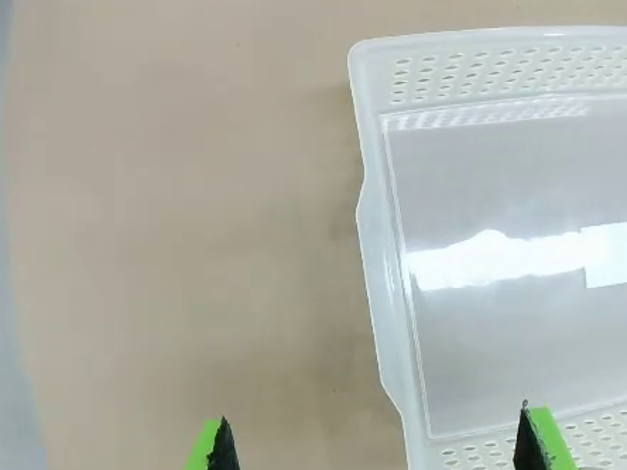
Of the spot at pixel <356, 86> and the spot at pixel <456, 157>, the lower depth value goes to the spot at pixel <356, 86>.
The depth of the spot at pixel <568, 199> is 0.265 meters.
As far as I can tell, the spot at pixel <622, 345> is 0.259 meters from the camera.
Straight-line distance, the spot at pixel <485, 223> to the spot at pixel <622, 345>: 0.113 meters.
The spot at pixel <333, 329> has a depth from the camera of 0.277 meters.
The estimated depth of the spot at pixel <485, 223> from the camera is 0.270 meters.
